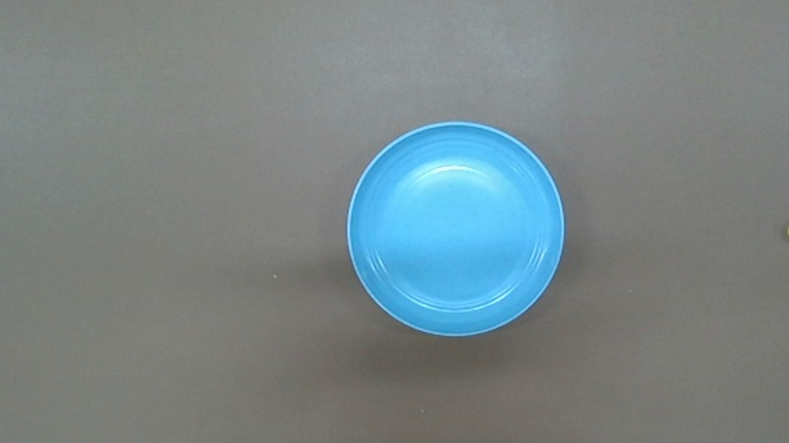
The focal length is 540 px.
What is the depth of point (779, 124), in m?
0.488
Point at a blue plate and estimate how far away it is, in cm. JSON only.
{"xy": [456, 229], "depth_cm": 50.6}
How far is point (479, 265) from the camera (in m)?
0.513
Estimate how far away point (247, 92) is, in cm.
48.5
